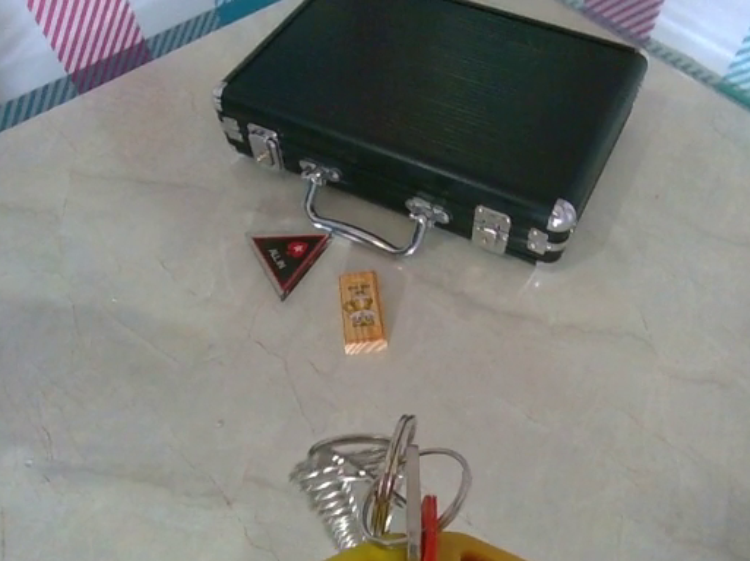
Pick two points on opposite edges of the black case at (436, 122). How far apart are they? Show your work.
Real span ≈ 30.5 cm
Opposite edges: (216, 91), (612, 147)
Span in the image = √((612 − 216)² + (147 − 91)²) = 400 px
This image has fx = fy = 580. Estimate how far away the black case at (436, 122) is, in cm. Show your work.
Distance from the camera = focal length × real span / span in the image = 580 × 30.5 / 400 = 44.2 cm
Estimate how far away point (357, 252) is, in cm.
44.6
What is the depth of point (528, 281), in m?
0.43
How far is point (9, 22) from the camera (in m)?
0.52
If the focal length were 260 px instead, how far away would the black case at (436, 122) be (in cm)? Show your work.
Distance from the camera = focal length × real span / span in the image = 260 × 30.5 / 400 = 19.8 cm
